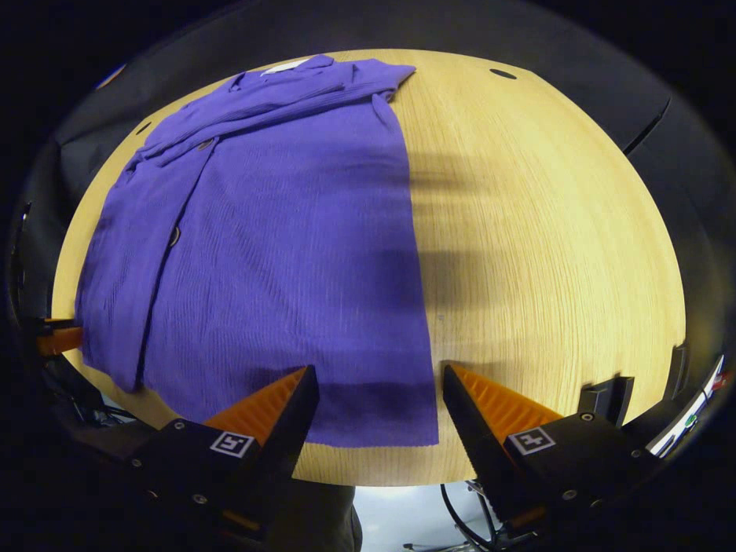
the point at [470, 392] observed depth	10.5 centimeters
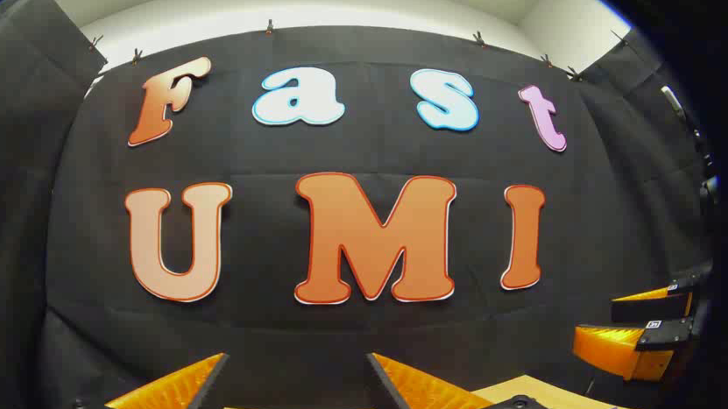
the point at [173, 78] observed depth	64.5 centimeters
